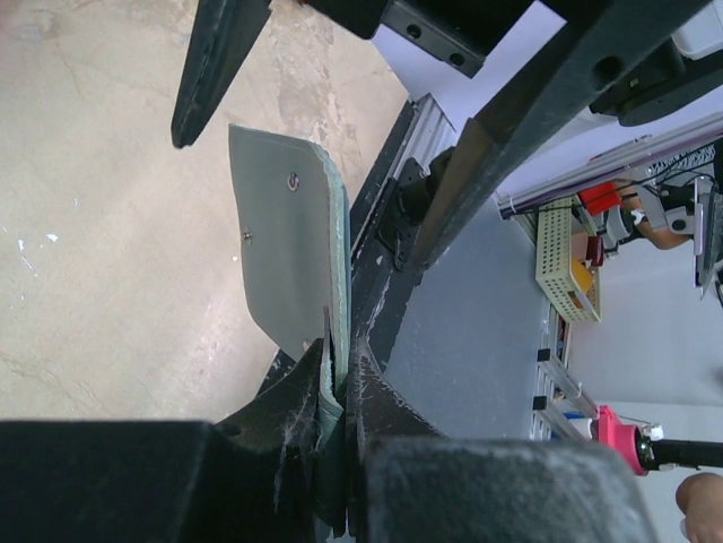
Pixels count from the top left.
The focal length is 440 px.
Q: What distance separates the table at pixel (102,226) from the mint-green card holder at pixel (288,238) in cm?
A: 30.3 cm
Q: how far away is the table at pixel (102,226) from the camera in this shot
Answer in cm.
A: 38.2 cm
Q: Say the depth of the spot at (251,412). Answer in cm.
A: 8.7 cm
